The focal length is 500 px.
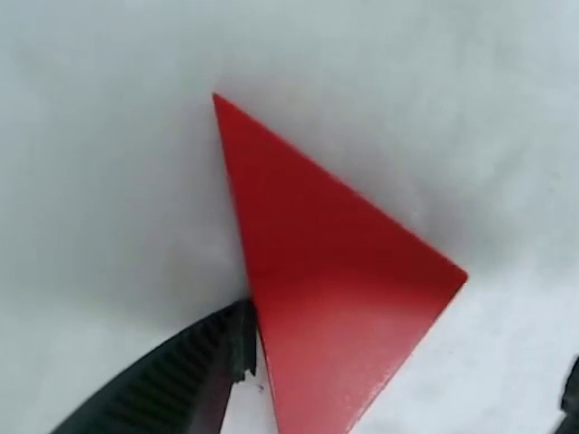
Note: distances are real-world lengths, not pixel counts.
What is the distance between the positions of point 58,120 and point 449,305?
0.098 metres

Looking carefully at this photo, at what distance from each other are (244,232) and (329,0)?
0.050 m

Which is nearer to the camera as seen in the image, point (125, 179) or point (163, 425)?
point (163, 425)

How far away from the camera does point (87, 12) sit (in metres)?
0.096

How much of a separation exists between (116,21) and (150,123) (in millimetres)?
20

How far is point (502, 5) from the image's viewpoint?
104mm

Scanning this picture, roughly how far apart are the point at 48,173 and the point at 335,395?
0.082 meters

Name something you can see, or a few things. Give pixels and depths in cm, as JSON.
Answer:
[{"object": "red triangle", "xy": [324, 296], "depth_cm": 11.4}]

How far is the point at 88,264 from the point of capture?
0.364 feet

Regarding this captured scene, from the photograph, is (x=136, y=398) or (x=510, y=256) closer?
(x=136, y=398)

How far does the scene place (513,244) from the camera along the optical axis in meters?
0.122

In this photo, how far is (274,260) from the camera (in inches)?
4.37

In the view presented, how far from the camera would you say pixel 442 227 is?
11.8 cm

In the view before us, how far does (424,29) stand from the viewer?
0.341 ft

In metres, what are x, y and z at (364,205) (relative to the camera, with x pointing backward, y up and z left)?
(-0.110, 0.003, -0.016)

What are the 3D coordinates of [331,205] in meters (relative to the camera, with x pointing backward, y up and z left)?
(-0.109, 0.003, -0.009)

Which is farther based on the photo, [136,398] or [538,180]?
[538,180]

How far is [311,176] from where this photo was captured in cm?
10.7
